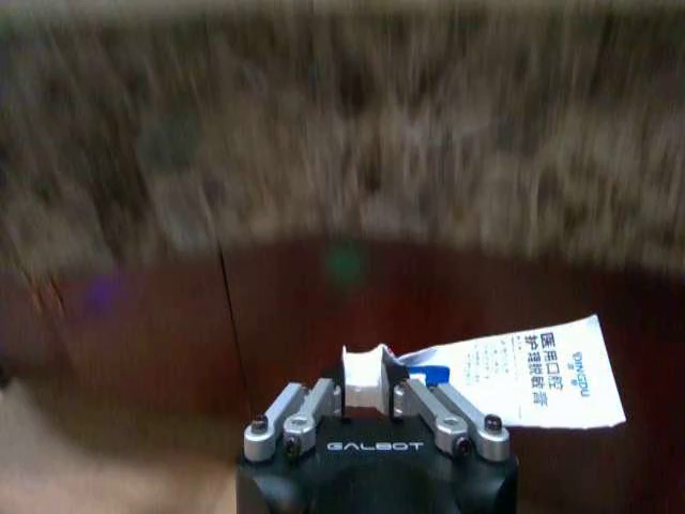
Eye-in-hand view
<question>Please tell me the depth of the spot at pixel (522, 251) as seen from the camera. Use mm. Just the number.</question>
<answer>367</answer>
